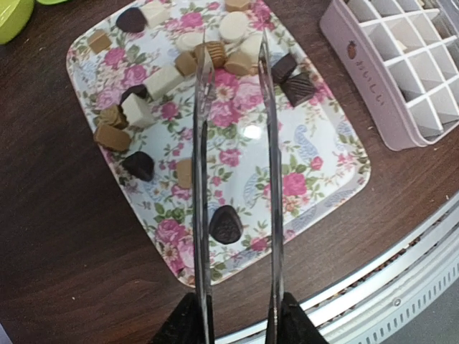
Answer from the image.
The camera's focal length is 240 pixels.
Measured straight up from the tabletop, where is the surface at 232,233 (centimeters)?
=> About 2.3 cm.
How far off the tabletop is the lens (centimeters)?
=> About 22.5 cm.
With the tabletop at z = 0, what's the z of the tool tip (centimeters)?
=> About 13.2 cm.
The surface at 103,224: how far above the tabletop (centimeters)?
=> About 0.0 cm.
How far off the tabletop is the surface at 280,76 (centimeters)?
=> About 2.7 cm.
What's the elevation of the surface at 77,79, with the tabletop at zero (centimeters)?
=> About 1.7 cm.
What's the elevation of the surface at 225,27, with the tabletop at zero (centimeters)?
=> About 2.2 cm.
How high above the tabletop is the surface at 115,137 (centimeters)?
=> About 2.5 cm.
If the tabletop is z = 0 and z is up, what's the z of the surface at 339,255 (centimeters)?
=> About 0.0 cm.
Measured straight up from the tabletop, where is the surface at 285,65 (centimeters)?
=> About 2.9 cm.
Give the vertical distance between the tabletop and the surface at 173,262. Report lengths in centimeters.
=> About 1.7 cm.
